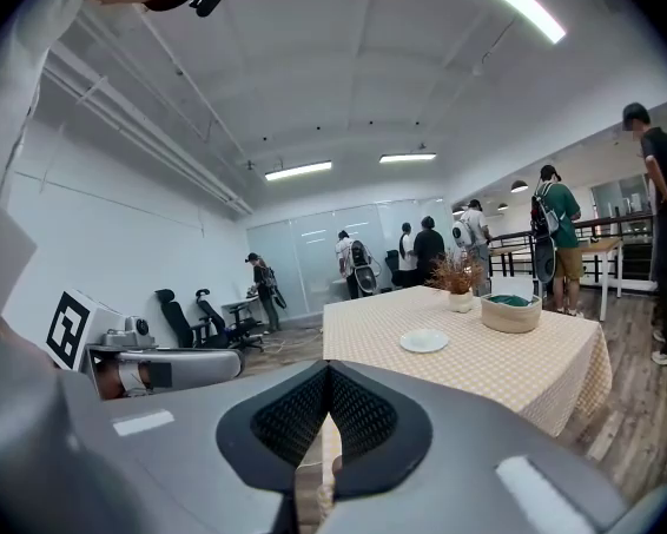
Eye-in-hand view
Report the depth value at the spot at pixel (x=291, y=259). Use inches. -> 153.0
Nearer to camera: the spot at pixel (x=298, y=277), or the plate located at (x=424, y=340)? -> plate located at (x=424, y=340)
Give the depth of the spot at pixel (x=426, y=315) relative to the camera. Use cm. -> 72.8
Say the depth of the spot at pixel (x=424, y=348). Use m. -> 0.472
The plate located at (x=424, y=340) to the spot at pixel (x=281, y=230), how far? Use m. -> 3.818
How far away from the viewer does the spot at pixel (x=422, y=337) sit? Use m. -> 0.538
